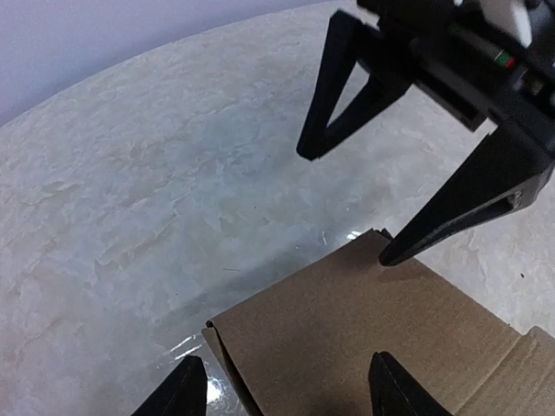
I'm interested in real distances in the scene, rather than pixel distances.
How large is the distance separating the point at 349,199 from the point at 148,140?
209 millimetres

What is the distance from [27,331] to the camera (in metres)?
0.191

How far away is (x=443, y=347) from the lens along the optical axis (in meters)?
0.119

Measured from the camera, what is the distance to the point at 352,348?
128 millimetres

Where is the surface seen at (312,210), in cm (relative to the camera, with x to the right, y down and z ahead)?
(2.9, 0.2, 26.5)

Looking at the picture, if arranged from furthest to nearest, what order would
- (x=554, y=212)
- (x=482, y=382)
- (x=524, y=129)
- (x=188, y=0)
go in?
(x=188, y=0), (x=554, y=212), (x=482, y=382), (x=524, y=129)

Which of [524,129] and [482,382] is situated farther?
[482,382]

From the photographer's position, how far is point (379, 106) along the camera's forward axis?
0.598ft

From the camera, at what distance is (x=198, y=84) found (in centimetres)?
37.5

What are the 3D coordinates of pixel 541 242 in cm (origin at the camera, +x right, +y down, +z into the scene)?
(26.3, 3.5, 24.7)

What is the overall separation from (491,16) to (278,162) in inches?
8.99

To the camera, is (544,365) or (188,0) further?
(188,0)

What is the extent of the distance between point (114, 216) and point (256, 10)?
471 mm

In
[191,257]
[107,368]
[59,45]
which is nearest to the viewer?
[107,368]

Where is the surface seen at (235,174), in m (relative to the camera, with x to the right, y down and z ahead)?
(-0.037, -0.029, 0.286)

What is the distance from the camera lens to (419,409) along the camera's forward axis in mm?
59

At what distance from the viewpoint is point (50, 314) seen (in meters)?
0.202

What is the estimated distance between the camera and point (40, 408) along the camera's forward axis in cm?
15.8

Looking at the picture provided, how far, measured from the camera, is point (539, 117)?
7.8cm

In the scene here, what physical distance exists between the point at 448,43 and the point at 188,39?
0.464 m

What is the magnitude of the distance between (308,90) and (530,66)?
0.308m

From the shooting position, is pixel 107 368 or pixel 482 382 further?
pixel 107 368

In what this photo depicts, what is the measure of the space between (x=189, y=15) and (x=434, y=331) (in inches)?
21.24
